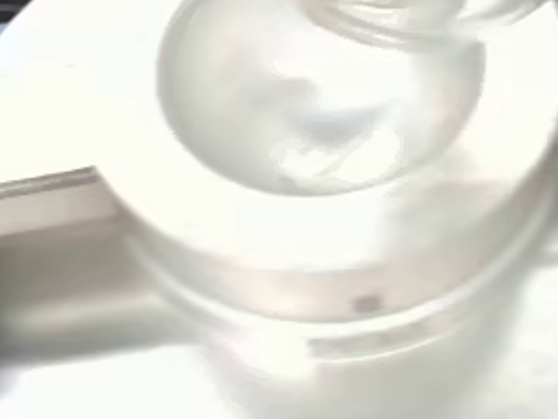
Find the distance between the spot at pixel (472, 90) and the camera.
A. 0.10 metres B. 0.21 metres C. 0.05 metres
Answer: B
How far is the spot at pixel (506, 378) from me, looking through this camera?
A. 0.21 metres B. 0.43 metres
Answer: A
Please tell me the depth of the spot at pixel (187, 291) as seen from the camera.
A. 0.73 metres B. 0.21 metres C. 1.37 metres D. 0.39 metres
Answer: B
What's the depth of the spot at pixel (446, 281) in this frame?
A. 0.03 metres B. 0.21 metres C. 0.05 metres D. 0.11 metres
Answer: B
